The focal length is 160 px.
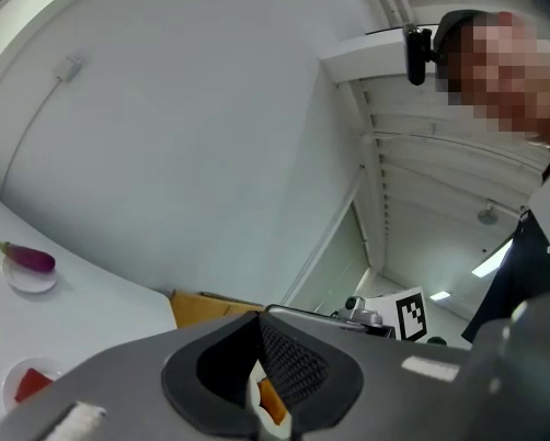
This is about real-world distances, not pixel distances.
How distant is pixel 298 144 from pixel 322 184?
44.1 cm

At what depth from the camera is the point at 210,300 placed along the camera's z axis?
2.597 feet

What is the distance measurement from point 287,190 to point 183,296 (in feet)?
2.817

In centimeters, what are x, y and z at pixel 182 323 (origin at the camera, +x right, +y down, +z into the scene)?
(-47.2, 53.0, 67.7)

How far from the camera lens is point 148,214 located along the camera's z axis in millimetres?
551

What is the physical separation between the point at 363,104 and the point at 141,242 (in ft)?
6.017

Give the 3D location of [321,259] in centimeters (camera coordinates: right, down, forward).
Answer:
(65.3, 53.3, 223.2)

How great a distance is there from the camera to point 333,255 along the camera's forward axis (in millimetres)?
2478

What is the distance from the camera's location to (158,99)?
45.8 centimetres

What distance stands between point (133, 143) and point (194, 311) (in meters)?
0.820

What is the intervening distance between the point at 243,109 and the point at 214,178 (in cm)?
36.3

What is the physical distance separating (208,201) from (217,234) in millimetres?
180

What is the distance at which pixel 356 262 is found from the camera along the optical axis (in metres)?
3.574

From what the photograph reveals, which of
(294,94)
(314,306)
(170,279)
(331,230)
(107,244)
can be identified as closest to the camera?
(107,244)

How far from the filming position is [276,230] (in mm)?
1107

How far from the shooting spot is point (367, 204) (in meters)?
2.285

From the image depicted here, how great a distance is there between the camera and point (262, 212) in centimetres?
97.2

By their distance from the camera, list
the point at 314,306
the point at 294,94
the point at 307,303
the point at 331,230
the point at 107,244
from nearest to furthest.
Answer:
the point at 107,244 < the point at 294,94 < the point at 331,230 < the point at 307,303 < the point at 314,306

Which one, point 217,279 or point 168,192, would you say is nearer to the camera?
point 168,192

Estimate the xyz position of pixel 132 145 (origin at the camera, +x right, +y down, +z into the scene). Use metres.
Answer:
(-0.506, -0.287, 0.448)

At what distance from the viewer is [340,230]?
7.715 ft

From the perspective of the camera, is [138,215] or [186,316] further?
[186,316]

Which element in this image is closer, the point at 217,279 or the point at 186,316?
the point at 186,316
